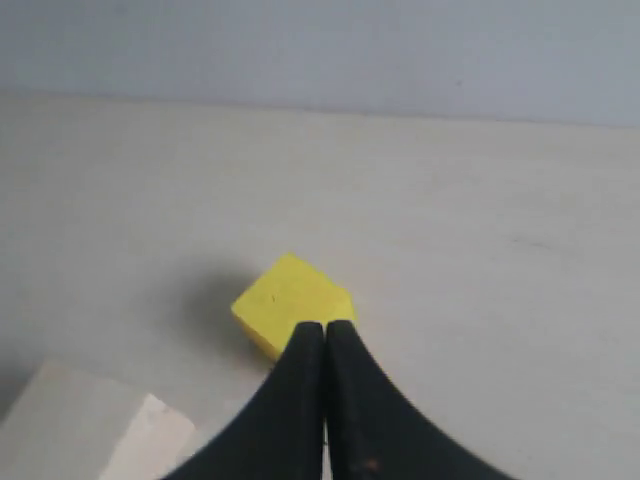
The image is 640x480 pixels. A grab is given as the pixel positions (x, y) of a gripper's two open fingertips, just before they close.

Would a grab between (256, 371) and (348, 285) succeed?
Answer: Yes

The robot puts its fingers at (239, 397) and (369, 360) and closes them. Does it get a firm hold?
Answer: No

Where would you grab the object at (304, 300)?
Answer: [[262, 372], [321, 269]]

